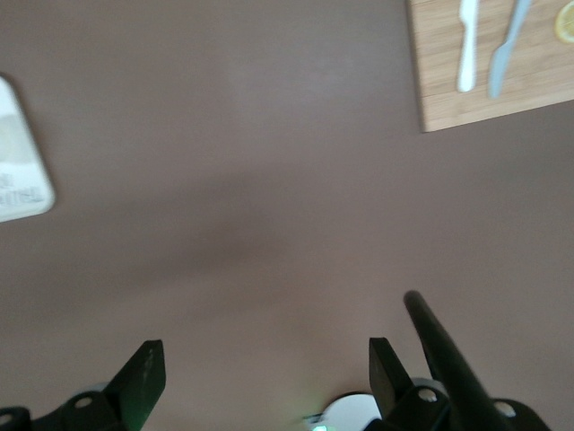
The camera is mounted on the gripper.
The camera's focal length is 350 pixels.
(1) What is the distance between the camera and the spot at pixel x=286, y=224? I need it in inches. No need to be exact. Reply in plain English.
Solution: The range from the camera to the spot at pixel x=286, y=224 is 23 inches.
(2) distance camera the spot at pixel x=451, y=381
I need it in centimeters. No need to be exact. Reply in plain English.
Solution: In camera coordinates, the spot at pixel x=451, y=381 has a depth of 11 centimeters.
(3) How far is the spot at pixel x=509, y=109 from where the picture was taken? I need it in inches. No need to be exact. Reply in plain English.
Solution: The estimated depth of the spot at pixel x=509, y=109 from the camera is 22 inches.
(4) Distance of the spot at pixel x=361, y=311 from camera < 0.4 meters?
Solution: no
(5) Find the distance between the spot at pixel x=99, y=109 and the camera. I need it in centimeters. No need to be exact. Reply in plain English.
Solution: From where the picture was taken, the spot at pixel x=99, y=109 is about 54 centimeters away.
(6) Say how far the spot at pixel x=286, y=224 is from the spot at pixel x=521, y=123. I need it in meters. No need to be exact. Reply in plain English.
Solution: The spot at pixel x=286, y=224 and the spot at pixel x=521, y=123 sit about 0.42 meters from each other.
